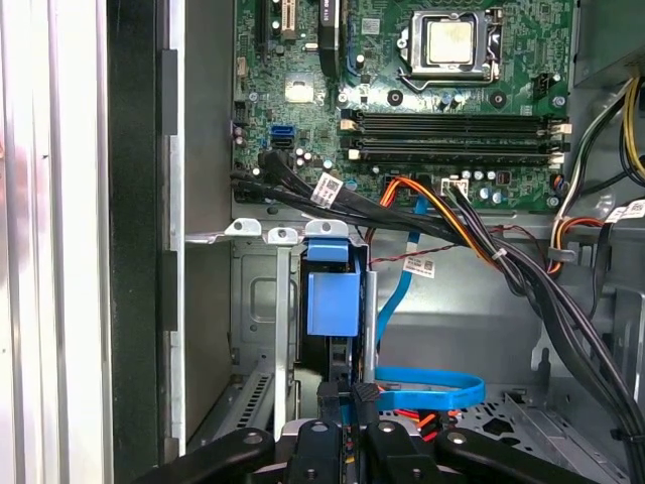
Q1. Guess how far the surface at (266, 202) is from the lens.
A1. 12.2 inches

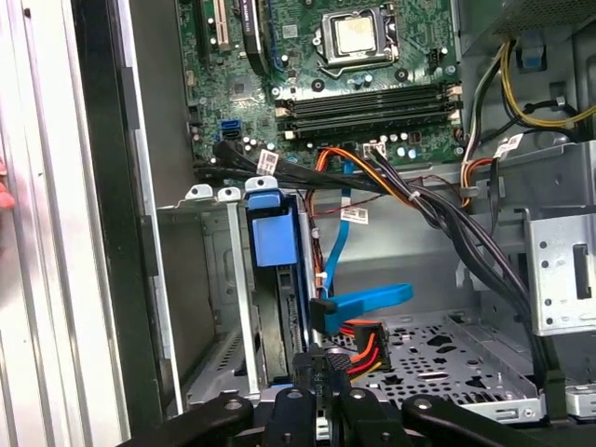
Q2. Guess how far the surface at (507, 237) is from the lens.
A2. 10.5 inches

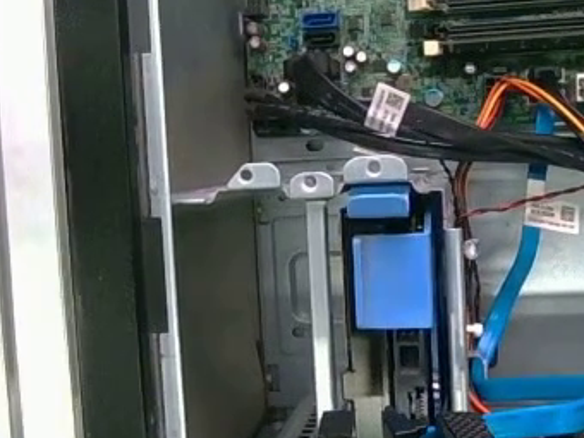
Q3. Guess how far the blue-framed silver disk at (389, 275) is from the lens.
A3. 7.4 inches

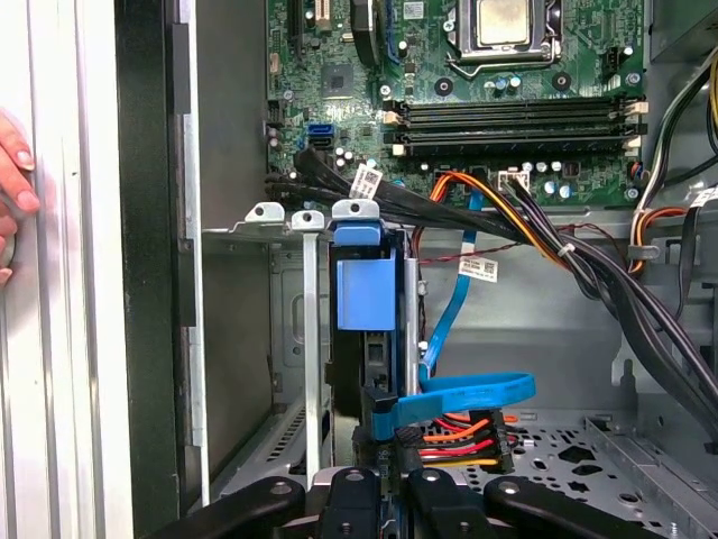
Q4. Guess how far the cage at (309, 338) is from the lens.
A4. 6.8 inches

